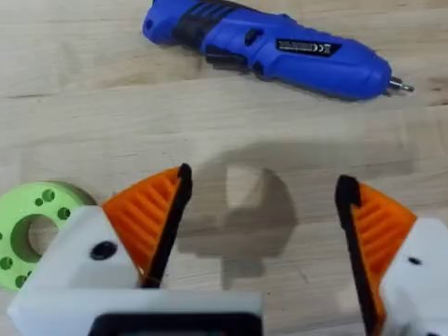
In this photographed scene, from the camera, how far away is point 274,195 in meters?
0.294

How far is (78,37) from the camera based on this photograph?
314 millimetres

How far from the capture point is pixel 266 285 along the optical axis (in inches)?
11.40

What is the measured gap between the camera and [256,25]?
0.870ft

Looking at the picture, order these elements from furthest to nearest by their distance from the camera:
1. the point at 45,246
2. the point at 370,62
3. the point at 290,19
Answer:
the point at 45,246 → the point at 290,19 → the point at 370,62

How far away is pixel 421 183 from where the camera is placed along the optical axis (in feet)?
0.940

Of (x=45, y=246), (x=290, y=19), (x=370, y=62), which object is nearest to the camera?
(x=370, y=62)

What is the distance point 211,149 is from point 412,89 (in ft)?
0.606

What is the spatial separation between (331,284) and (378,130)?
0.461ft

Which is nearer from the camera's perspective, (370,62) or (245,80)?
(370,62)

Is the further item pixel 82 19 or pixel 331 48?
pixel 82 19

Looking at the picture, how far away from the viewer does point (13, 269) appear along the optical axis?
0.283m

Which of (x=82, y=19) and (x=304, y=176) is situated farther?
(x=82, y=19)

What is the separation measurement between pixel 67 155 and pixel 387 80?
0.274 meters

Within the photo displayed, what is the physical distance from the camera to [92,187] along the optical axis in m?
0.304

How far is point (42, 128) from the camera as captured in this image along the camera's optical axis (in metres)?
0.310

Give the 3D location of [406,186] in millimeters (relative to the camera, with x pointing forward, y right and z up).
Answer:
(287, 160, -16)

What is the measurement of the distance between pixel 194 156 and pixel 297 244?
0.384 ft

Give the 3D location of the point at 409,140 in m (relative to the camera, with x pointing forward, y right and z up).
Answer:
(0.289, 0.164, 0.024)

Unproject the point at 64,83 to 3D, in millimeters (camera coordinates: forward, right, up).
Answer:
(312, -139, 74)

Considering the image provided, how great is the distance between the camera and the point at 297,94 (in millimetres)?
298

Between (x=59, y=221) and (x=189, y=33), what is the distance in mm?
182

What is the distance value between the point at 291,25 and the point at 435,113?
15.2 centimetres
